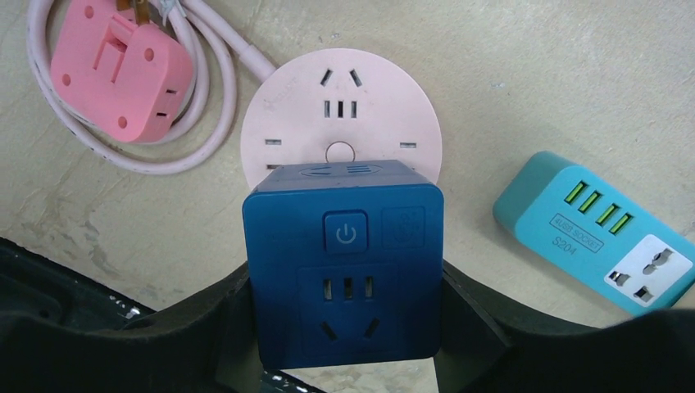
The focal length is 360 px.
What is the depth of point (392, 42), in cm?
18.5
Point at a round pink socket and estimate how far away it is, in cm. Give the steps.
Position in the image: (341, 108)
Endpoints: (243, 119), (434, 113)
Size in the image = √((434 - 243)² + (119 - 113)²) = 191 px
Actual size ≈ 9.2 cm
Depth = focal length × actual size / size in the image = 360 × 9.2 / 191 = 17.3 cm
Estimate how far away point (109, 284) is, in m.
0.239
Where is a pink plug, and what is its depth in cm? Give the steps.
Position in the image: (121, 65)
Endpoints: (60, 35), (179, 108)
Size in the image = √((179 - 60)² + (108 - 35)²) = 140 px
Actual size ≈ 6.6 cm
Depth = focal length × actual size / size in the image = 360 × 6.6 / 140 = 17.0 cm
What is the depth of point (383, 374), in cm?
25.6
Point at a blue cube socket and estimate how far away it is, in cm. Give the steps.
Position in the image: (343, 219)
Endpoints: (249, 269), (442, 255)
Size in the image = √((442 - 249)² + (269 - 255)²) = 194 px
Actual size ≈ 5.8 cm
Depth = focal length × actual size / size in the image = 360 × 5.8 / 194 = 10.8 cm
